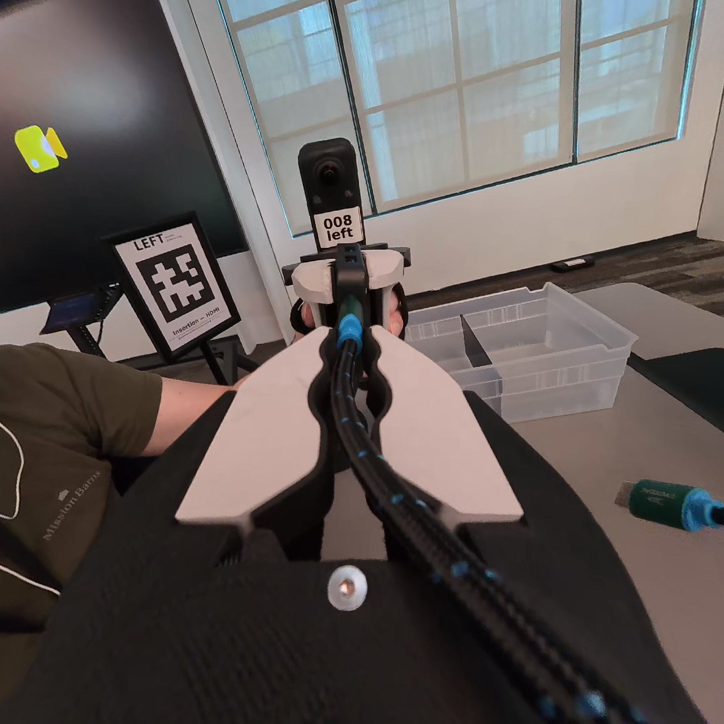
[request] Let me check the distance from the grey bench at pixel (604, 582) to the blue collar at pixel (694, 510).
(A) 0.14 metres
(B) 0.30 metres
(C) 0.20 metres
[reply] A
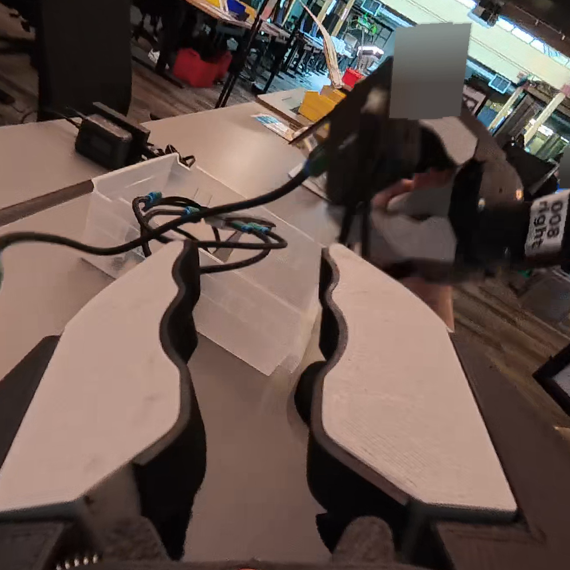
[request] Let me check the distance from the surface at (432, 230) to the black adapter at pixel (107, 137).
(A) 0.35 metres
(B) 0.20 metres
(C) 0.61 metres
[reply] C
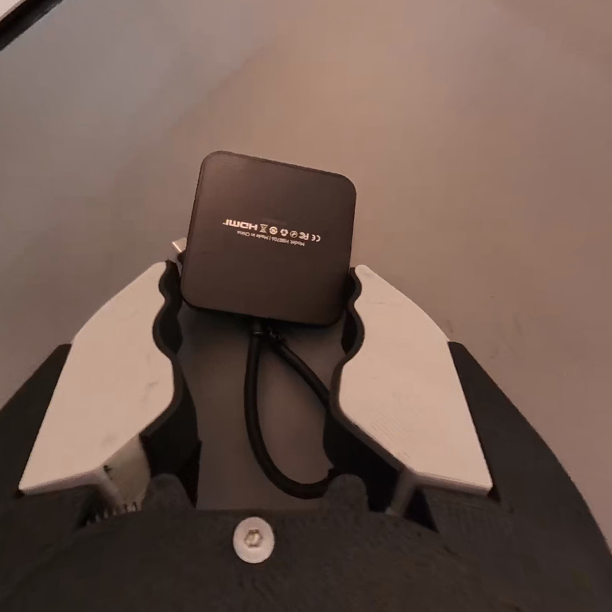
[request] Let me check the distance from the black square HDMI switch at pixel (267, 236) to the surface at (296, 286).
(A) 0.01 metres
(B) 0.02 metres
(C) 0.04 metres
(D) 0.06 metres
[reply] B
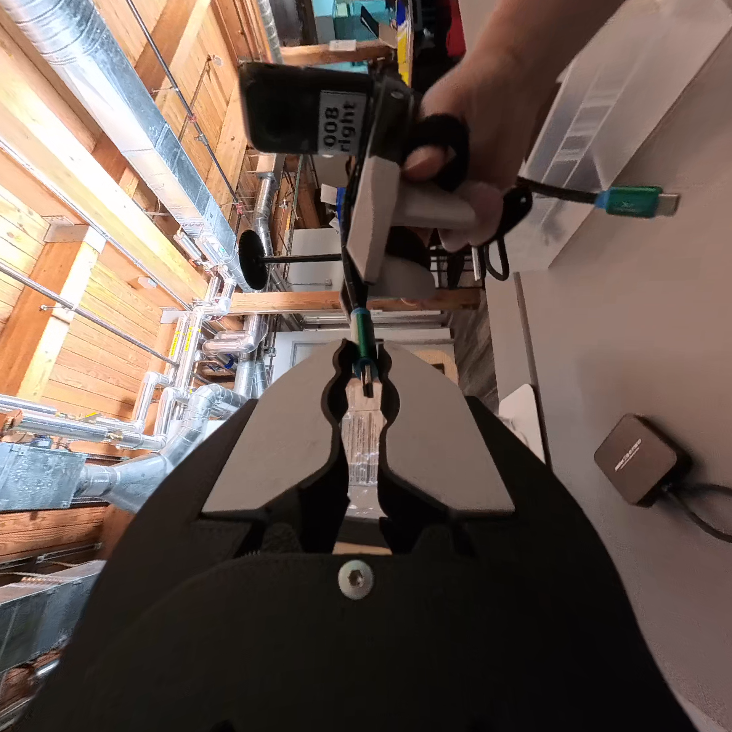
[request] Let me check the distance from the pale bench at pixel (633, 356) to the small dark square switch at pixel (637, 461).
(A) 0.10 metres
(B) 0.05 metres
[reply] A
